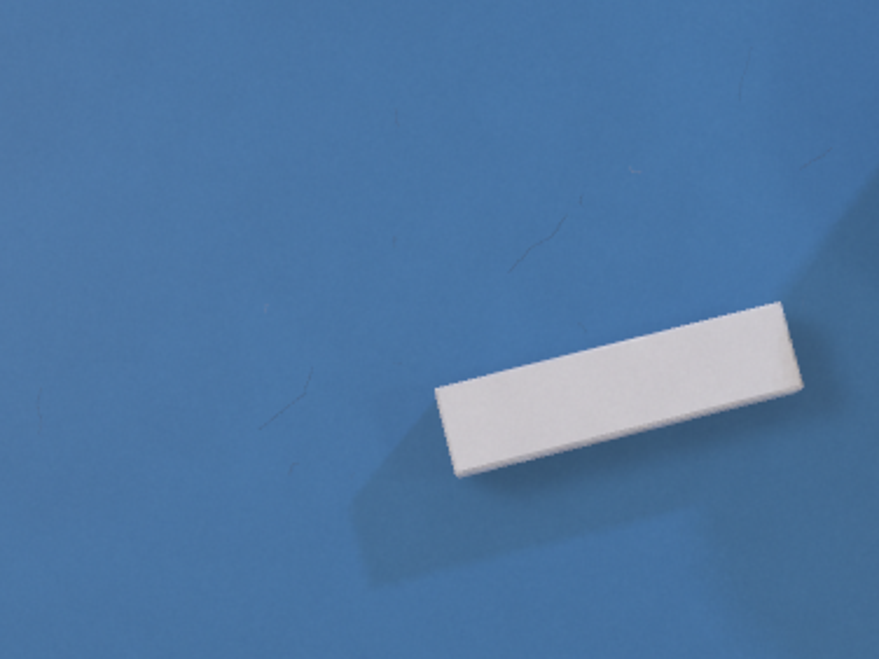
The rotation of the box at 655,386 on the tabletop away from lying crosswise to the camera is 14 deg.
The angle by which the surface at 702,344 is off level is 0 deg.
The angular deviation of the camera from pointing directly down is 9 deg.
